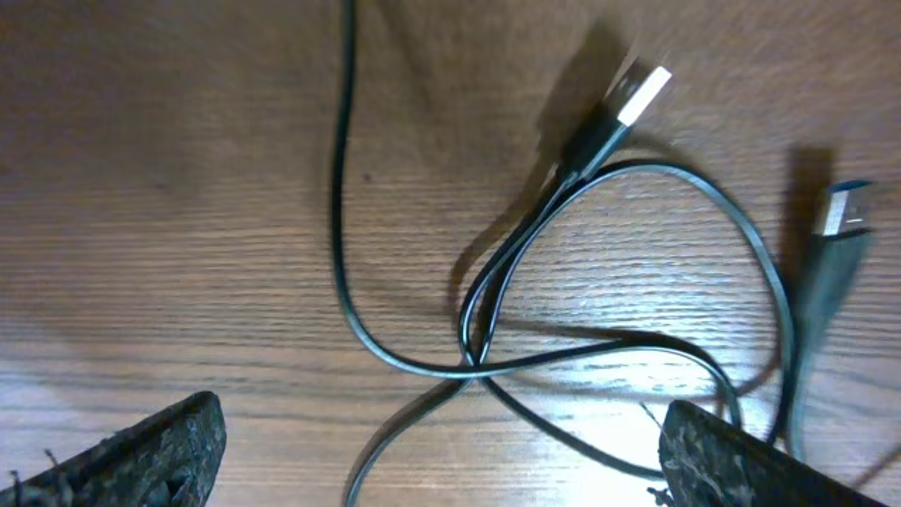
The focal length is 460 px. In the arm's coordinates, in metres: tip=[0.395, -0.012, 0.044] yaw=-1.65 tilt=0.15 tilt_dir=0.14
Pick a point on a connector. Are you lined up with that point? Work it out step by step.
Connector: at (842, 210)
Spot straight below the gripper: (452, 320)
Gap right in the picture ≈ 0.101 m
Gap up in the picture ≈ 0.037 m
Picture right, in the arm's axes = (cos(yaw), sin(yaw)) = (cos(-1.65), sin(-1.65)) = (-0.079, -0.997)
Picture up, in the arm's axes = (-sin(yaw), cos(yaw)) = (0.997, -0.079)
Move = gap right × picture right + gap up × picture up = 0.101 × (-0.079, -0.997) + 0.037 × (0.997, -0.079) = (0.029, -0.104) m
Goal = tip + move = (0.395, -0.012) + (0.029, -0.104) = (0.424, -0.116) m
Distance to move = √(0.029² + (-0.104)²) = 0.108 m
Lined up (within 0.02 m)? 0.108 ≥ 0.02, so no
